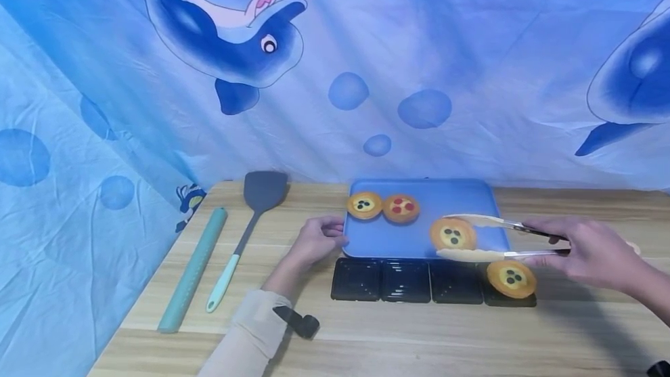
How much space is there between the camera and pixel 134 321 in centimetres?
54.0

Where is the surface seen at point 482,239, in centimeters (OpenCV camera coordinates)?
(28.0, 10.7, 56.7)

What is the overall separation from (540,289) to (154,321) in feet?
2.023

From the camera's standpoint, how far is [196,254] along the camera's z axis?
59.9cm

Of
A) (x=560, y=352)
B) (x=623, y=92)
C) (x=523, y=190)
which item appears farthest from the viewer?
(x=523, y=190)

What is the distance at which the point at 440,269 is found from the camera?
531 mm

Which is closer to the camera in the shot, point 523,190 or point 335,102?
point 335,102

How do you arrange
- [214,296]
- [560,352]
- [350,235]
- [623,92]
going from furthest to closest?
1. [350,235]
2. [214,296]
3. [560,352]
4. [623,92]

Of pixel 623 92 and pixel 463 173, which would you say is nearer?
pixel 623 92

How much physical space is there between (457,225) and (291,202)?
357mm

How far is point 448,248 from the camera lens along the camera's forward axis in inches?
17.42

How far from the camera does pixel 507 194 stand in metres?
0.669

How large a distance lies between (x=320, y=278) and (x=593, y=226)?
41.3 cm

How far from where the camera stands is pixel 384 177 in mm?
698

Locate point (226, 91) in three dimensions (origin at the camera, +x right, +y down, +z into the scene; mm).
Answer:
(-182, -184, 557)

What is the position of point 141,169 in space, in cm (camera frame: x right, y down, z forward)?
(-32.8, -3.7, 58.5)

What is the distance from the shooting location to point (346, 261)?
56.4 cm

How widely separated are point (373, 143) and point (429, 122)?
122 millimetres

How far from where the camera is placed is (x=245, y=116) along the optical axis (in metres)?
0.598

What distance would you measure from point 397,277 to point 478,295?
0.134 m

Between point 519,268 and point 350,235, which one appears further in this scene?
point 350,235

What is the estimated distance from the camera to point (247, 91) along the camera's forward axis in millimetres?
546

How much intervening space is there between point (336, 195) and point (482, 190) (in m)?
0.319
